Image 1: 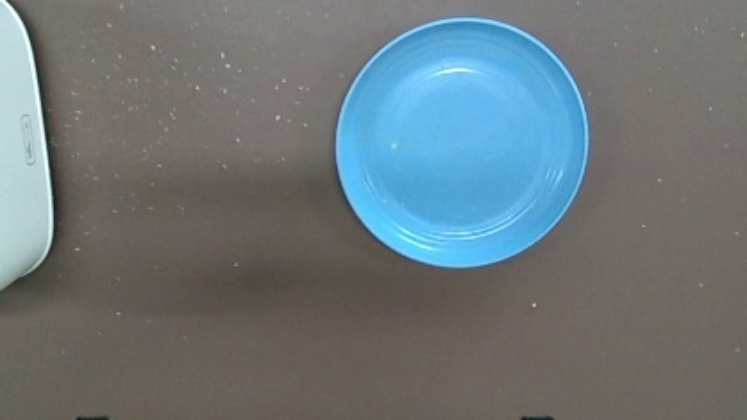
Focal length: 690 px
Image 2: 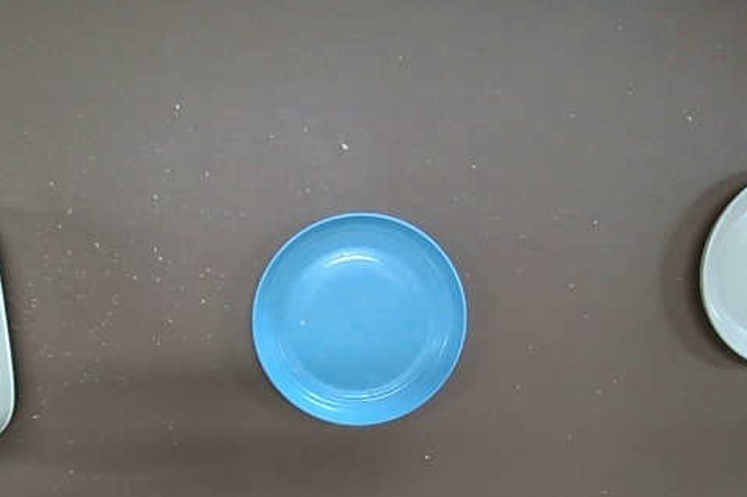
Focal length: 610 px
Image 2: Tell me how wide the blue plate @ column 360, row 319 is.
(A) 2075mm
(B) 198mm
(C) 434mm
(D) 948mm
B
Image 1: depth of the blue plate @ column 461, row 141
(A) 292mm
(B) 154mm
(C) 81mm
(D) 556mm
D
